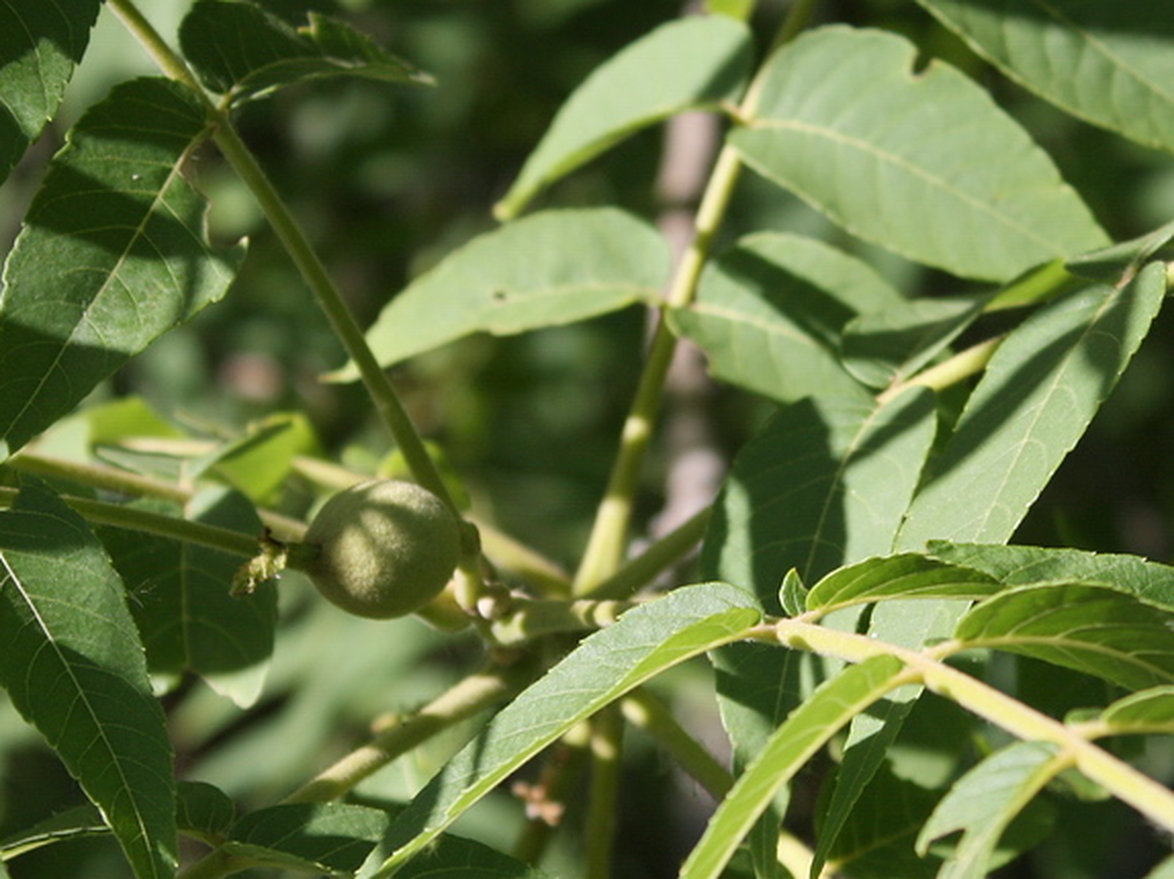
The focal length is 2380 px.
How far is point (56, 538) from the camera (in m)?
0.342
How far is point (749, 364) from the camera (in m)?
0.447
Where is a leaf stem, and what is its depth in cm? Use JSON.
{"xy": [405, 736], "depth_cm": 39.4}
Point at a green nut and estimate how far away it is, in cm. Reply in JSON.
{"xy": [383, 548], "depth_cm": 37.3}
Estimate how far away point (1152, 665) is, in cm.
30.7
